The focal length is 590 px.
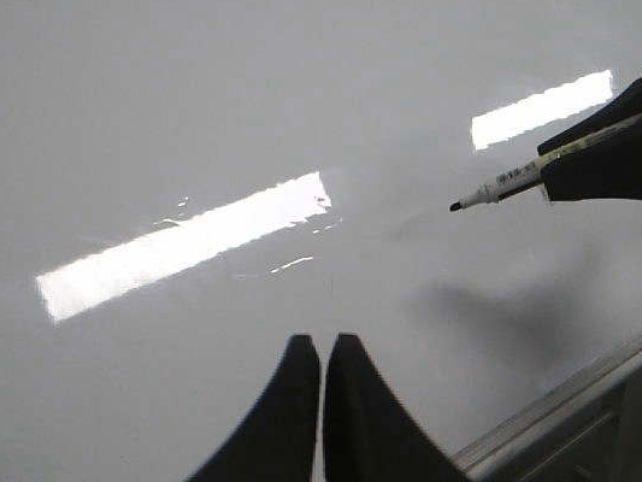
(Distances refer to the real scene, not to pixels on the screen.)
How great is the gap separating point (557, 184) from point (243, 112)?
8.33 inches

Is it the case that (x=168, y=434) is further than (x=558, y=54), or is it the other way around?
(x=558, y=54)

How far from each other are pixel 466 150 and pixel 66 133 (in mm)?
296

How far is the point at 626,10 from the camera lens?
0.621 m

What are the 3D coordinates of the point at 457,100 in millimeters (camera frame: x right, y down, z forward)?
(115, -118, 495)

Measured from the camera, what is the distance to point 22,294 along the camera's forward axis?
0.309 m

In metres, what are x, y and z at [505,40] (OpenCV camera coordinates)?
(0.172, -0.187, 0.546)

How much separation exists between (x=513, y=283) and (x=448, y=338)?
0.076 metres

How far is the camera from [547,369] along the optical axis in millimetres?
410

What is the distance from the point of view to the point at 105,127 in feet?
1.207

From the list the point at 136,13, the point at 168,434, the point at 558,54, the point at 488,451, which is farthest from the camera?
the point at 558,54

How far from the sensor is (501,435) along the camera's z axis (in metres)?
0.372

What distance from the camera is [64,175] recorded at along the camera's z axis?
0.345 meters

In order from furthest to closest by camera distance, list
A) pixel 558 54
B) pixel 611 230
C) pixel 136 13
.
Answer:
1. pixel 558 54
2. pixel 611 230
3. pixel 136 13

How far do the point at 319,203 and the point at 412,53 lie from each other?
7.20 inches

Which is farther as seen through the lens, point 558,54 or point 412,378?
point 558,54

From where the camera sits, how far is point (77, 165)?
1.150ft

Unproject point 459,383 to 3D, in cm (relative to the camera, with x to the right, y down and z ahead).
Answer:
(8.8, 9.0, 38.4)

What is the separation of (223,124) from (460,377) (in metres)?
0.229

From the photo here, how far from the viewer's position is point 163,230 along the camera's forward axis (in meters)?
0.357

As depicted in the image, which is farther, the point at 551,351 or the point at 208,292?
the point at 551,351

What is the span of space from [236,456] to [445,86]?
0.467 metres

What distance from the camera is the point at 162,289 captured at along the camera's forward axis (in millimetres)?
338
